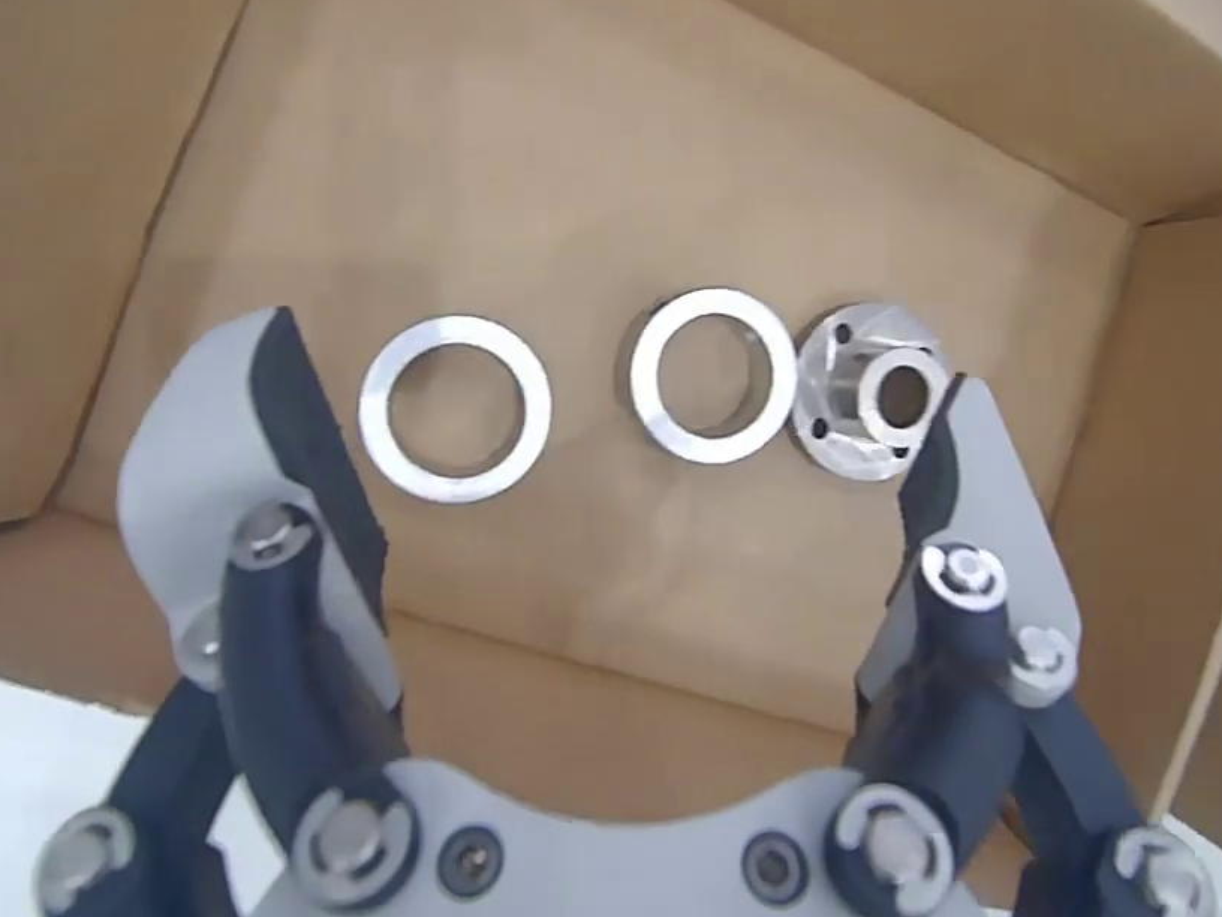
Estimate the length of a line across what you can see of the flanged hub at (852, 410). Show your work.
Actual size ≈ 5.5 cm
Edge pixels: (824, 467), (902, 311)
Size in the image = sqrt((902 - 824)^2 + (467 - 311)^2) = 174 px
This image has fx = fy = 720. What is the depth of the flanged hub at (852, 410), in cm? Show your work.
Depth = focal length * actual size / size in the image = 720 * 5.5 / 174 = 22.8 cm
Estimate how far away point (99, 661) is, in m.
0.136
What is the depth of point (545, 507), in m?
0.206
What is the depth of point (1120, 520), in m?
0.221
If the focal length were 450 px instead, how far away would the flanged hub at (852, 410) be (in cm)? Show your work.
Depth = focal length * actual size / size in the image = 450 * 5.5 / 174 = 14.2 cm
